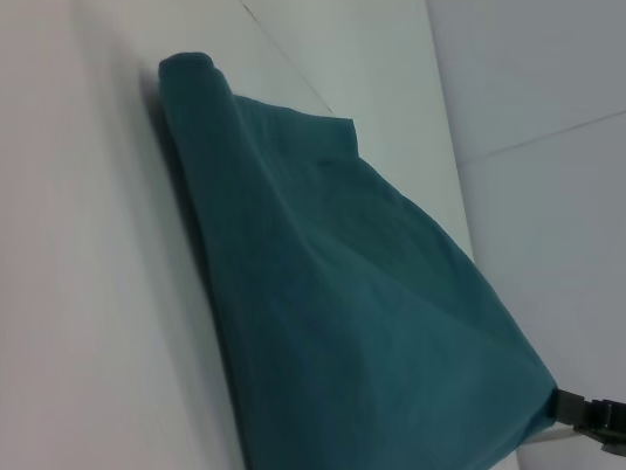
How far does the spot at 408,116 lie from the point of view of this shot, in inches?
Depth: 29.8 in.

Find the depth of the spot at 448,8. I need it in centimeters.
It's roughly 102.3 cm from the lens.

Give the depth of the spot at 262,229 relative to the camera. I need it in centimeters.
It's roughly 28.7 cm from the lens.

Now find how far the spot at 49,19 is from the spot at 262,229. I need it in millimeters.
About 107 mm, straight-line.

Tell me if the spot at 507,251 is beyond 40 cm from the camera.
Yes.

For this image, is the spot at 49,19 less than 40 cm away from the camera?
Yes.

